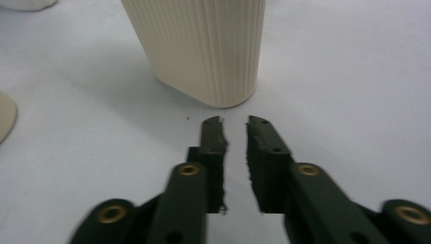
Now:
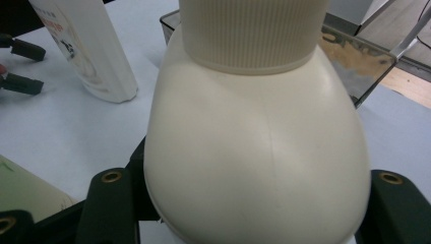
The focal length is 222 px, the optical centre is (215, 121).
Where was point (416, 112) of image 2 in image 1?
out of view
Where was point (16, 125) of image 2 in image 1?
out of view
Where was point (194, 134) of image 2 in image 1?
out of view
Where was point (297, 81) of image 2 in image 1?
out of view
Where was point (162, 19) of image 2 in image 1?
out of view
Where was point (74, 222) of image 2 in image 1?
on the gripper
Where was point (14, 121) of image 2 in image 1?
out of view
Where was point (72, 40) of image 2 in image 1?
out of view
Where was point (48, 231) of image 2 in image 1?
on the gripper
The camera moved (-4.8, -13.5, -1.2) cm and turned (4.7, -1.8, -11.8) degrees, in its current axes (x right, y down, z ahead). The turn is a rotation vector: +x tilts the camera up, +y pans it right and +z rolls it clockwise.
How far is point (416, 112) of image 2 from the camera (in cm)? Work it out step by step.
In image 1: out of view, so can't triangulate
Depth by eye ≈ 29.8 cm
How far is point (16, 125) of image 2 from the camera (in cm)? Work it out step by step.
In image 1: out of view, so can't triangulate
Depth by eye ≈ 29.5 cm
